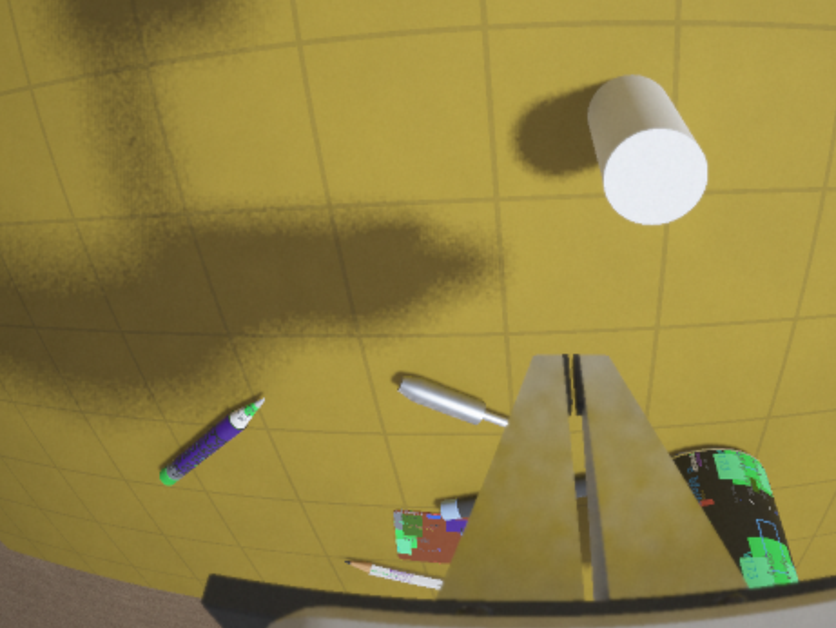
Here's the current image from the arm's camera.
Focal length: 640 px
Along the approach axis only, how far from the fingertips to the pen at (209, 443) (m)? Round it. 0.08 m
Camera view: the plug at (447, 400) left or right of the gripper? Left
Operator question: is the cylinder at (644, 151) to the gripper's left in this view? No
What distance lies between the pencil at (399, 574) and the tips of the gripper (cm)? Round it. 28 cm
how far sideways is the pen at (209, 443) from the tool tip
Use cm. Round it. 16 cm to the left
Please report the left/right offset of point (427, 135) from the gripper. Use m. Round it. 0.04 m to the left
